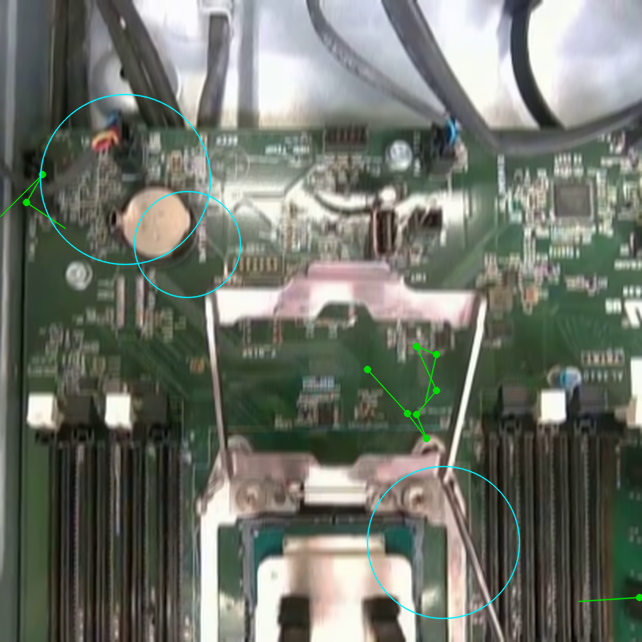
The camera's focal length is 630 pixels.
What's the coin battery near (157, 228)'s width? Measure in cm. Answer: roughly 2.4 centimeters
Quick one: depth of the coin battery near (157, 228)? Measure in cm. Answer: roughly 17.7 centimeters
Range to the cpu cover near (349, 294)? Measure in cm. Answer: roughly 13.4 centimeters
